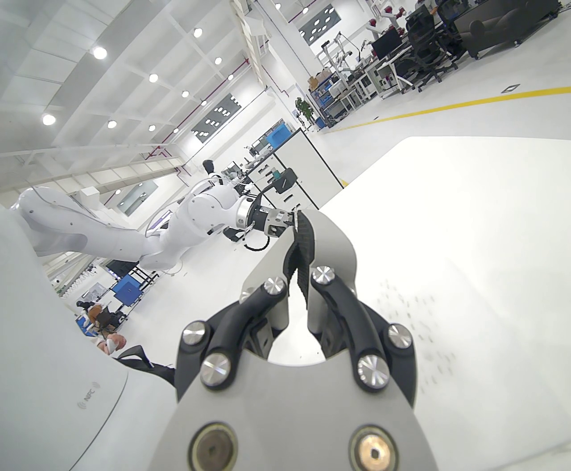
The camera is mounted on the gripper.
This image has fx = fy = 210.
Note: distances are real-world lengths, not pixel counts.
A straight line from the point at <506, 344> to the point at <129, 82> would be 5.93 metres long.
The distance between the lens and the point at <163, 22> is 3.44 metres.
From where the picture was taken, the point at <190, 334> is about 0.07 metres away.
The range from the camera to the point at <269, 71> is 6.44 metres.
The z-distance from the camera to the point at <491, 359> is 0.17 metres.
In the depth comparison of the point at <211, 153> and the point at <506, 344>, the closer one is the point at <506, 344>.
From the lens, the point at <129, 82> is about 3.99 metres away.
